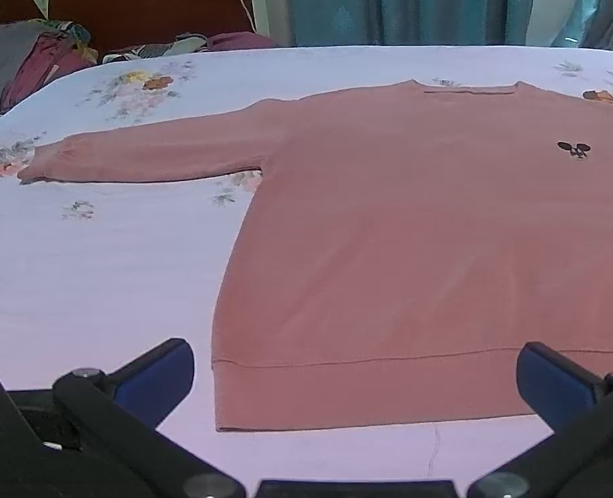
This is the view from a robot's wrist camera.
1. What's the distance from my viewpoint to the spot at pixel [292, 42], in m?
I'd say 1.795 m.
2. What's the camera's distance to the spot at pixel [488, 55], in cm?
Somewhere near 81.3 cm.
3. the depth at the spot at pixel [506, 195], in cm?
It's roughly 50.3 cm from the lens.
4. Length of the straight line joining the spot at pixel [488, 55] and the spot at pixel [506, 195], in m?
It's about 0.443 m.
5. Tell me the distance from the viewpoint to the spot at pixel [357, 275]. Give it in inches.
The spot at pixel [357, 275] sits about 17.2 in away.
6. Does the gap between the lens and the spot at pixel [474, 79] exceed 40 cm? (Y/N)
Y
